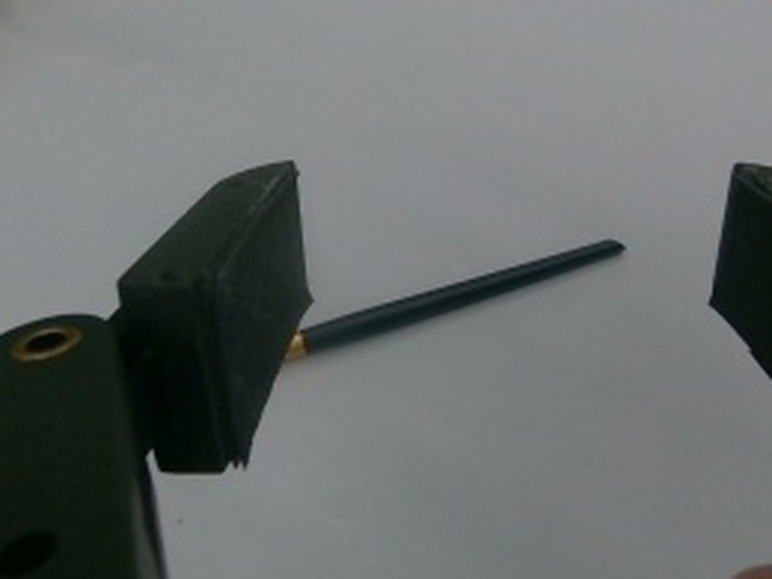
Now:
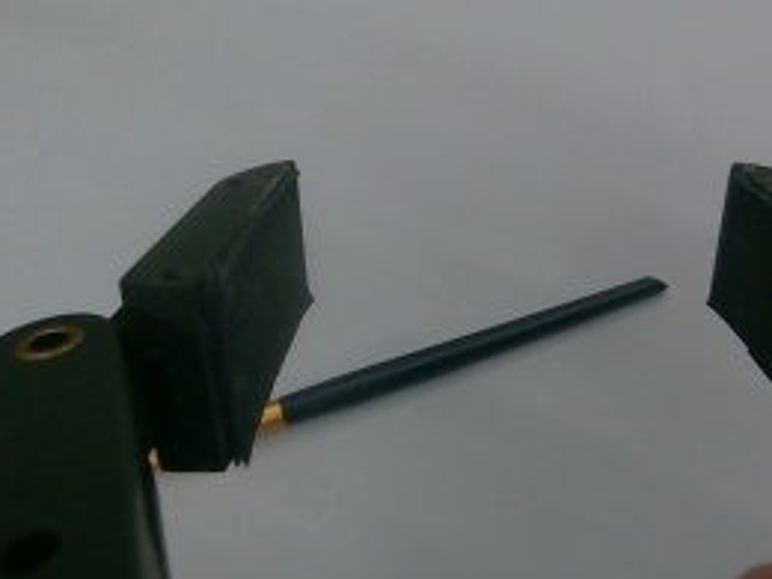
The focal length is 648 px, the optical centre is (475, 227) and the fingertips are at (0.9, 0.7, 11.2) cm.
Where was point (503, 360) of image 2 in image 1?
[490, 305]
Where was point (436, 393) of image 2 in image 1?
[433, 331]
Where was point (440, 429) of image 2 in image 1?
[436, 358]
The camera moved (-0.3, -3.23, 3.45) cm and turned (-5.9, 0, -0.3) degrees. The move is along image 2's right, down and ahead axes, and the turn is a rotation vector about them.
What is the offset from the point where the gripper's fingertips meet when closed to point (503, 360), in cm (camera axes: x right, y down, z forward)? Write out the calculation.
Same point in image 1: (490, 305)
Lens distortion: small
Without the rotation = (490, 305) rotated by (5.9, 0, 0.3) degrees = (490, 238)
Parallax in y = 238 - 360 = -122 px
Pixels from centre = 238 - 227 = 11 px
Depth = (focal length * move down - pixels from centre * move ahead) / parallax = (648 * (-3.23) - 11 * 3.45) / (-122) = (-2093.04 - 37.95) / (-122) = -2130.99 / (-122) = 17.5 cm
Right of the camera = (x - centre x) * depth / focal length = (503 - 475) * 17.5 / 648 = 0.8 cm
Down from the camera = (y - centre y) * depth / focal length = (360 - 227) * 17.5 / 648 = 3.6 cm
From the fingertips = (right, down, depth) - fingertips = (0.8, 3.6, 17.5) - (0.9, 0.7, 11.2) = (-0.1, 2.9, 6.3) cm
If I closed now, would that point be between the fingertips? no
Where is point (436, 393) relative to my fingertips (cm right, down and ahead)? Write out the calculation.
Same point in image 1: (433, 331)
Lens distortion: small
Without the rotation = (433, 331) rotated by (5.9, 0, 0.3) degrees = (433, 263)
Parallax in y = 263 - 393 = -130 px
Pixels from centre = 263 - 227 = 36 px
Depth = (focal length * move down - pixels from centre * move ahead) / parallax = (648 * (-3.23) - 36 * 3.45) / (-130) = (-2093.04 - 124.2) / (-130) = -2217.24 / (-130) = 17.1 cm
Right of the camera = (x - centre x) * depth / focal length = (436 - 475) * 17.1 / 648 = -1.0 cm
Down from the camera = (y - centre y) * depth / focal length = (393 - 227) * 17.1 / 648 = 4.4 cm
From the fingertips = (right, down, depth) - fingertips = (-1.0, 4.4, 17.1) - (0.9, 0.7, 11.2) = (-1.9, 3.7, 5.9) cm
If I closed now, would that point be between the fingertips? no
